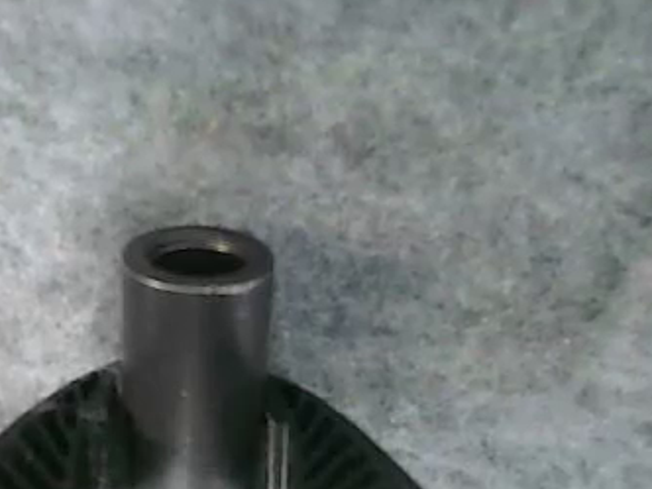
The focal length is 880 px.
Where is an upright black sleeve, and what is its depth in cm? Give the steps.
Position in the image: (195, 354)
Edges: (118, 373), (265, 378)
Apparent size = √((265 - 118)² + (378 - 373)²) = 147 px
Physical size ≈ 1.8 cm
Depth = focal length · physical size / apparent size = 880 · 1.8 / 147 = 10.8 cm
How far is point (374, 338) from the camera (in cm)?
12.1
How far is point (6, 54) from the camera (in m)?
0.109
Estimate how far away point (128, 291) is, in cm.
10.3
